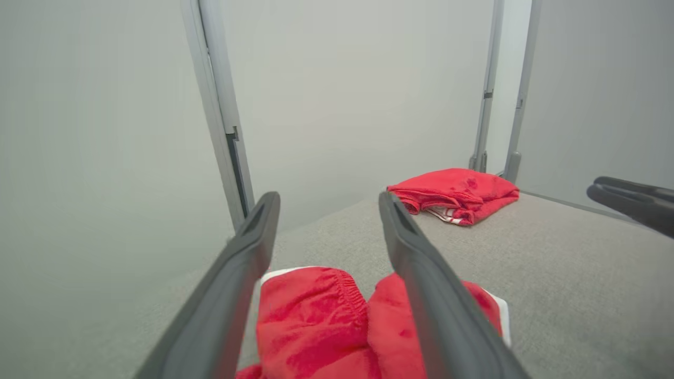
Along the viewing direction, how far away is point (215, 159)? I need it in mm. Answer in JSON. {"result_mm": 554}
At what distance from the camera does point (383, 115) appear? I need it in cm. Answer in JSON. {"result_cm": 78}
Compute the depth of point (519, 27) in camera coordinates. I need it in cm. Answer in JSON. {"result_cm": 90}
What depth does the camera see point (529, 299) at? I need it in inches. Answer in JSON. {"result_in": 10}
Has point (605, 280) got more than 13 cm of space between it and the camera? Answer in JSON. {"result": true}
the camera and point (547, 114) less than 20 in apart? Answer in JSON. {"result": false}
